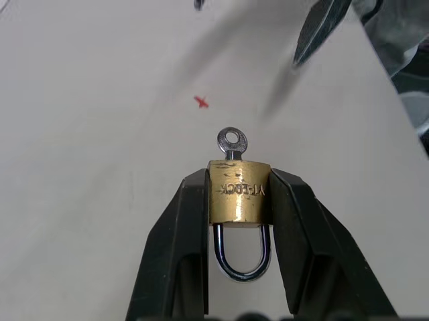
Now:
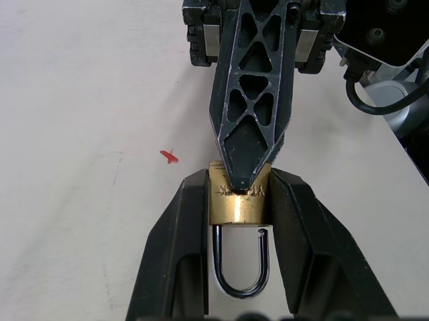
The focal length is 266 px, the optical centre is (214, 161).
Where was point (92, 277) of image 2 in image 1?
[124, 197]
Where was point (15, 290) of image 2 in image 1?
[56, 192]
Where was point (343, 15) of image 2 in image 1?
out of view
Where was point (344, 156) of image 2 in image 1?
[378, 146]
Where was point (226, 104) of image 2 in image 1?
moved
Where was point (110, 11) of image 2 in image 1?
out of view
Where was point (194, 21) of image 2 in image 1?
out of view
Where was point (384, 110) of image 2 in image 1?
moved
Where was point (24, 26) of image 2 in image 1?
out of view
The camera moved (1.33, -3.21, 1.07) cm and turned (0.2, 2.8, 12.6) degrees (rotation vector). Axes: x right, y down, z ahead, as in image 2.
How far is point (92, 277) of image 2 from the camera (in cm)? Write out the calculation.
Match in image 1: (124, 197)
Lens distortion: small
Corrected for the turn = (124, 197) rotated by (-0.2, -2.8, -12.6) degrees = (120, 219)
Disparity in y = 219 − 277 = -58 px
Pixels from centre = 219 − 161 = 58 px
Depth = (focal length × move down − pixels from centre × move ahead) ÷ disparity = (266 × (-3.21) − 58 × 1.07) ÷ (-58) = (-853.86 − 62.06) ÷ (-58) = -915.92 ÷ (-58) = 15.8 cm
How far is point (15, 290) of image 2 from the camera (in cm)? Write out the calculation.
Match in image 1: (56, 192)
Lens distortion: small
Corrected for the turn = (56, 192) rotated by (-0.2, -2.8, -12.6) degrees = (49, 230)
Disparity in y = 230 − 290 = -60 px
Pixels from centre = 230 − 161 = 69 px
Depth = (focal length × move down − pixels from centre × move ahead) ÷ disparity = (266 × (-3.21) − 69 × 1.07) ÷ (-60) = (-853.86 − 73.83) ÷ (-60) = -927.69 ÷ (-60) = 15.5 cm
